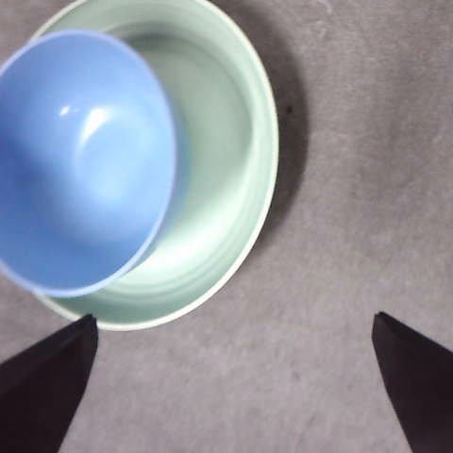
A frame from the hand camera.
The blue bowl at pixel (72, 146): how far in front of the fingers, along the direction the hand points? 0.179 meters.
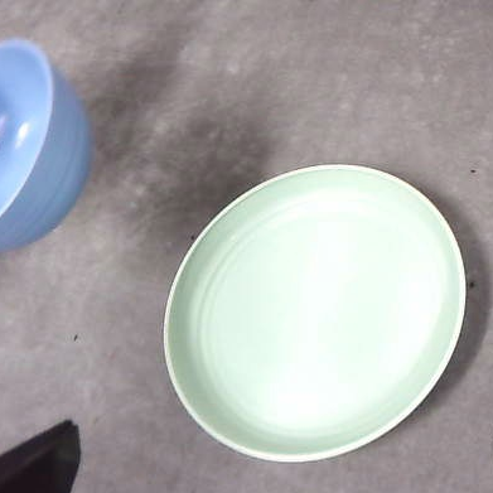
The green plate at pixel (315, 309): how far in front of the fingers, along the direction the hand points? 0.242 meters.
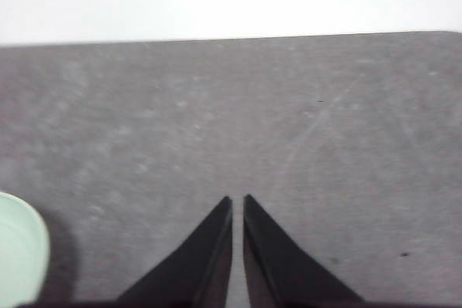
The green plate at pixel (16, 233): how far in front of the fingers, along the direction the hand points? 0.110 meters.
